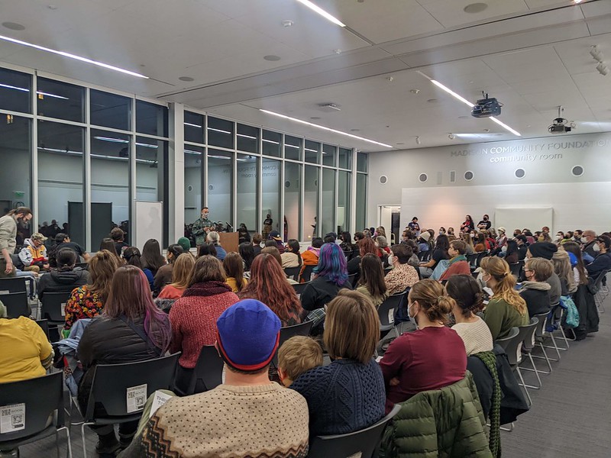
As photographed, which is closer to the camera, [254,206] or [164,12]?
[164,12]

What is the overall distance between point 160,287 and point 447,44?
558 centimetres

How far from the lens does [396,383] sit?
205 centimetres

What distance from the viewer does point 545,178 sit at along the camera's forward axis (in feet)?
48.3

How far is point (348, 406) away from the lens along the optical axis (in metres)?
1.55

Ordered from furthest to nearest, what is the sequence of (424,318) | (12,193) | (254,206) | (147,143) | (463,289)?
(254,206) > (147,143) > (12,193) > (463,289) > (424,318)

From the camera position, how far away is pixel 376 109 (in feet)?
35.8

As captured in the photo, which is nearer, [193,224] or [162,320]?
[162,320]

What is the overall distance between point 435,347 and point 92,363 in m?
1.84

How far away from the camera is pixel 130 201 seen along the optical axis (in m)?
10.1

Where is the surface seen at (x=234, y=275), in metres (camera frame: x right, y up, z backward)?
(-0.65, -0.43, -3.95)

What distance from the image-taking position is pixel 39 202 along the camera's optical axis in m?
8.52

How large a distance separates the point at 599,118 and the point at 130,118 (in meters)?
12.2

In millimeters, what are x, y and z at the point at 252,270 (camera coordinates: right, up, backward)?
(-411, -322, -3342)

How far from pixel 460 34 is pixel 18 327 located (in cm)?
648

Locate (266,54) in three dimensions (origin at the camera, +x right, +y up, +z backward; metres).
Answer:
(-0.66, 2.92, -7.22)

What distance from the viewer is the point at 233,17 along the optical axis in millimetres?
5773

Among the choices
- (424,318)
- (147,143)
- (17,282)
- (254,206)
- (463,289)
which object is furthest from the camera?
(254,206)

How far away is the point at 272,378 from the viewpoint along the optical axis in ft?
8.24

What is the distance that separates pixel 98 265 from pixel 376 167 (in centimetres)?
1632

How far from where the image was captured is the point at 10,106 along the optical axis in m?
8.01

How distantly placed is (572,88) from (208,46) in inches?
294

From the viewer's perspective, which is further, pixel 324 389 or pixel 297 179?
pixel 297 179
